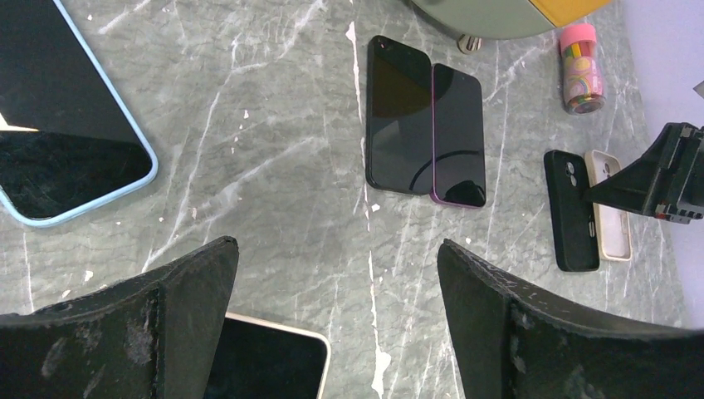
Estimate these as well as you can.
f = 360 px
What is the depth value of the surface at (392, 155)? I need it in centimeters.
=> 32.1 cm
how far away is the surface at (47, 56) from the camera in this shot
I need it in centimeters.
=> 20.2 cm
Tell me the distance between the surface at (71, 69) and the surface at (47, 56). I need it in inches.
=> 0.5 in
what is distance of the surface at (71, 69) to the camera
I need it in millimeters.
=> 207 mm
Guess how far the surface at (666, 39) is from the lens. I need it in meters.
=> 0.656 m
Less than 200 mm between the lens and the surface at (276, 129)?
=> No
